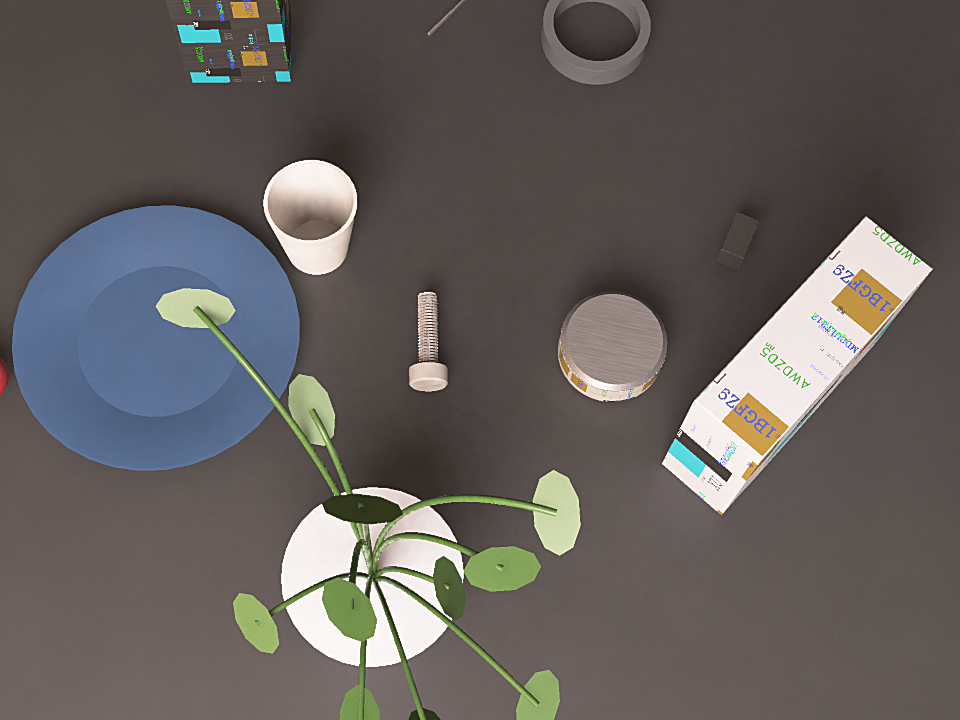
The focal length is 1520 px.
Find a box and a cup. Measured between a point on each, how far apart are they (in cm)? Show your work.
Box: at (793, 364), depth ≈ 107.2 cm
Cup: at (312, 214), depth ≈ 125.6 cm
Offset across the image ≈ 38.0 cm
Depth offset = 125.6 - 107.2 = 18.4 cm
Distance = √(offset across the image² + depth offset²) = √(38.0² + 18.4²) = 42.2 cm
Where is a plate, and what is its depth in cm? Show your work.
Location: (143, 361)
Opposite edges: (13, 338), (298, 338)
Apparent size = 298 - 13 = 285 px
Physical size ≈ 22.5 cm
Distance = focal length × physical size / apparent size = 1520 × 22.5 / 285 = 120.0 cm
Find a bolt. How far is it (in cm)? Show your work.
Location: (427, 362)
Opposite edges: (428, 292), (428, 390)
Apparent size = 390 - 292 = 98 px
Physical size ≈ 8.1 cm
Distance = focal length × physical size / apparent size = 1520 × 8.1 / 98 = 125.6 cm
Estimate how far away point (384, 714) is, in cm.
112.8
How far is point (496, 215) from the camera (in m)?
1.276
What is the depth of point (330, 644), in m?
1.033
